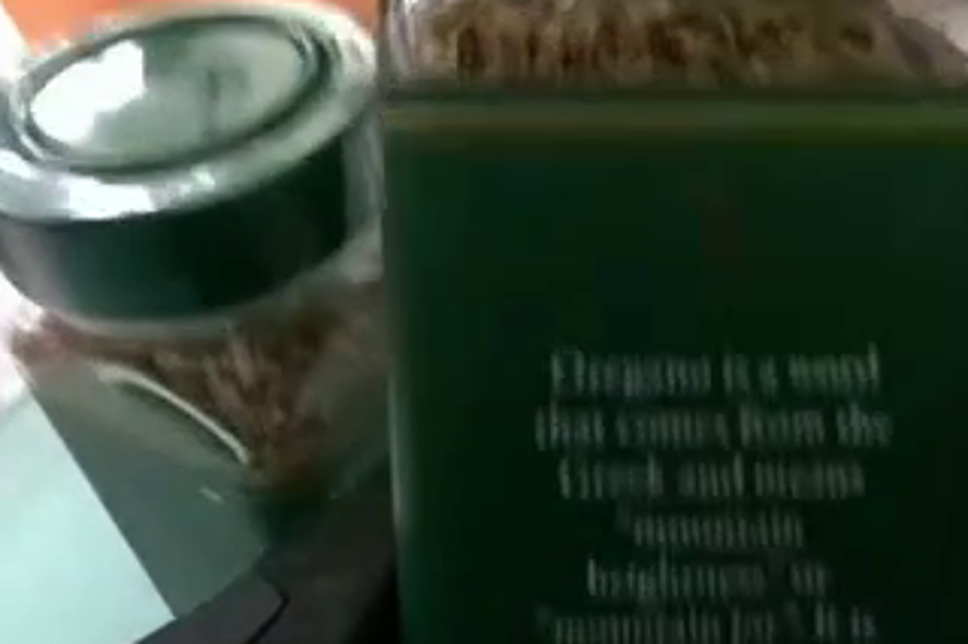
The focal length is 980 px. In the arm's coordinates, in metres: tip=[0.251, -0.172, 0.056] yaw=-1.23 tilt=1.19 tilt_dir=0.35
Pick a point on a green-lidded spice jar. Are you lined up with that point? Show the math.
Green-lidded spice jar: pixel (718, 46)
Going straight down, the gripper lands at: (650, 497)
Error right in the picture ≈ 0.003 m
Error up in the picture ≈ -0.014 m, ignoring height (the point only appears above the landing spot because of the viewpoint)
Picture right, in the arm's axes = (cos(yaw), sin(yaw)) = (cos(-1.23), sin(-1.23)) = (0.334, -0.942)
Picture up, in the arm's axes = (-sin(yaw), cos(yaw)) = (0.942, 0.334)
Move = error right × picture right + error up × picture up = 0.003 × (0.334, -0.942) + (-0.014) × (0.942, 0.334) = (-0.012, -0.008) m
Target = tip + move = (0.251, -0.172) + (-0.012, -0.008) = (0.239, -0.180) m
Length of the move = √((-0.012)² + (-0.008)²) = 0.014 m
Lined up (within 0.02 m)? 0.014 < 0.02, so yes
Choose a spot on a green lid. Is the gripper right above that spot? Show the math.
Green lid: pixel (161, 164)
Going straight down, the gripper lands at: (650, 497)
Error right in the picture ≈ -0.047 m
Error up in the picture ≈ 0.014 m
Picture right, in the arm's axes = (cos(yaw), sin(yaw)) = (cos(-1.23), sin(-1.23)) = (0.334, -0.942)
Picture up, in the arm's axes = (-sin(yaw), cos(yaw)) = (0.942, 0.334)
Move = error right × picture right + error up × picture up = -0.047 × (0.334, -0.942) + 0.014 × (0.942, 0.334) = (-0.003, 0.049) m
Target = tip + move = (0.251, -0.172) + (-0.003, 0.049) = (0.248, -0.123) m
Length of the move = √((-0.003)² + 0.049²) = 0.049 m
Lined up (within 0.02 m)? 0.049 ≥ 0.02, so no
